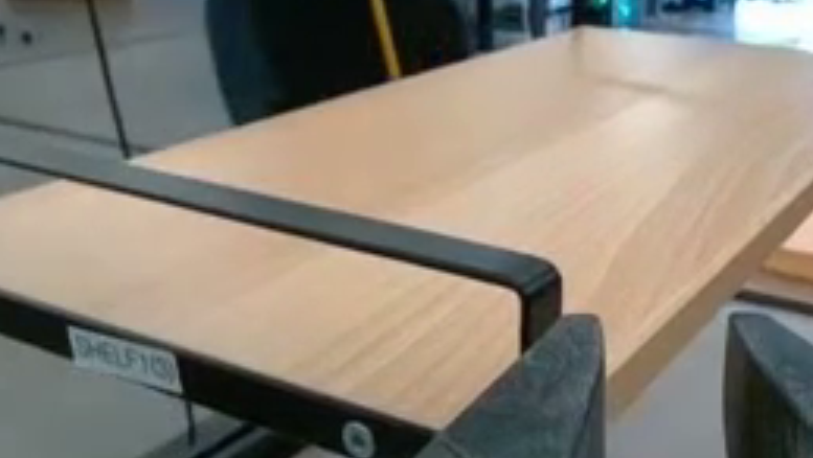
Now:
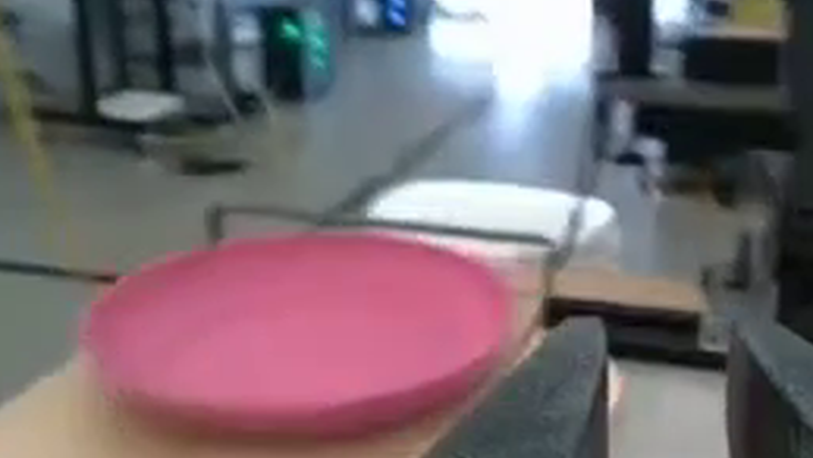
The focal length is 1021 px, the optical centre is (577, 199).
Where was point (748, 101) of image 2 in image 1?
out of view
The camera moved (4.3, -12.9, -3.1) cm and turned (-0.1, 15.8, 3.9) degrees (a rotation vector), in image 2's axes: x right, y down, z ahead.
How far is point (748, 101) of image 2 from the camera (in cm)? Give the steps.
In image 1: out of view, so can't triangulate
Depth ≈ 110.2 cm
